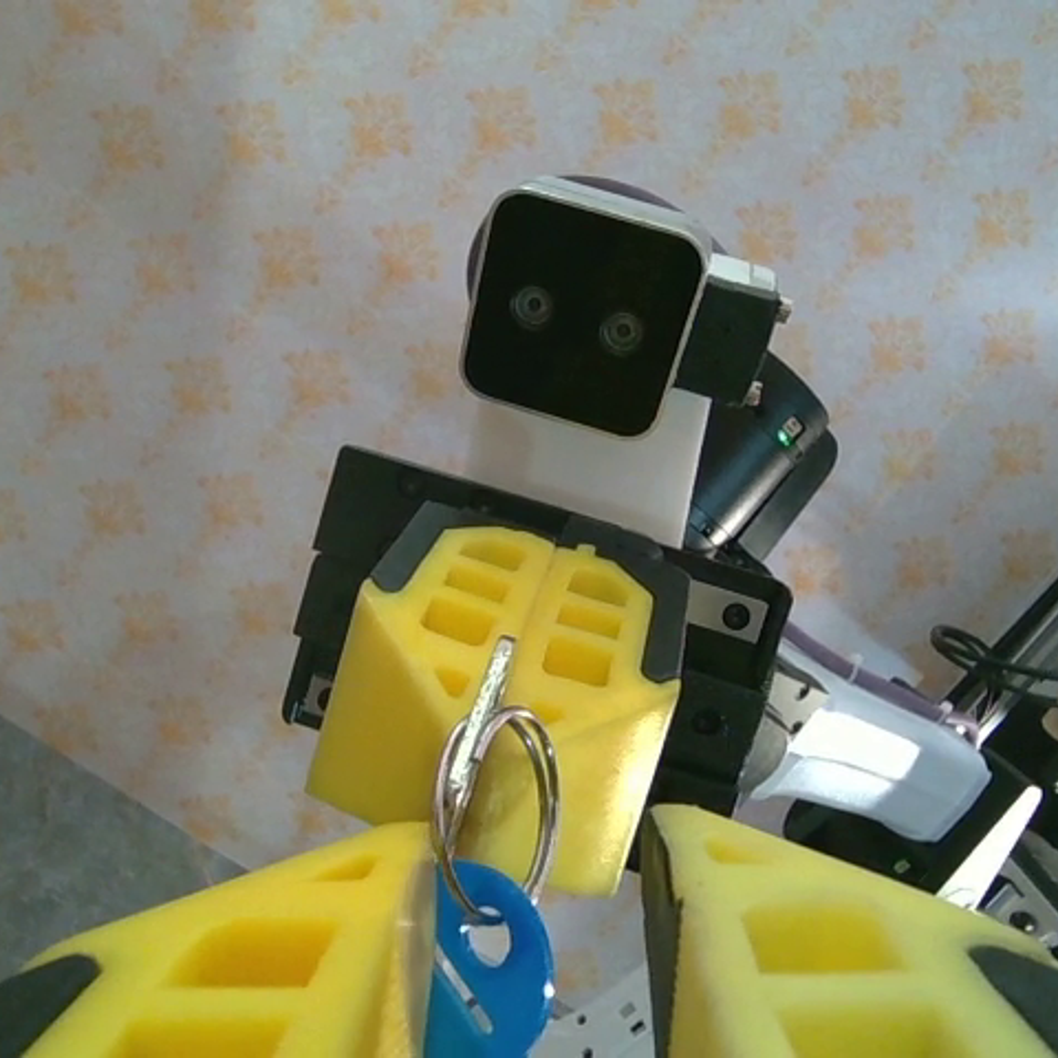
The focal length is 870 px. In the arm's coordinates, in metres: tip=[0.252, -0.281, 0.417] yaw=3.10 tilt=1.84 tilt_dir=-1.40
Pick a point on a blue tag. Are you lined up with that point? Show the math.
Blue tag: at (512, 990)
Spot straight below the gripper: (523, 883)
Offset right in the picture ≈ 0.003 m
Offset up in the picture ≈ -0.009 m
Picture right, in the arm's axes = (cos(yaw), sin(yaw)) = (cos(3.10), sin(3.10)) = (-0.999, 0.042)
Picture up, in the arm's axes = (-sin(yaw), cos(yaw)) = (-0.042, -0.999)
Move = offset right × picture right + offset up × picture up = 0.003 × (-0.999, 0.042) + (-0.009) × (-0.042, -0.999) = (-0.003, 0.009) m
Goal = tip + move = (0.252, -0.281) + (-0.003, 0.009) = (0.249, -0.272) m
Distance to move = √((-0.003)² + 0.009²) = 0.009 m
Lined up (within 0.02 m)? 0.009 < 0.02, so yes
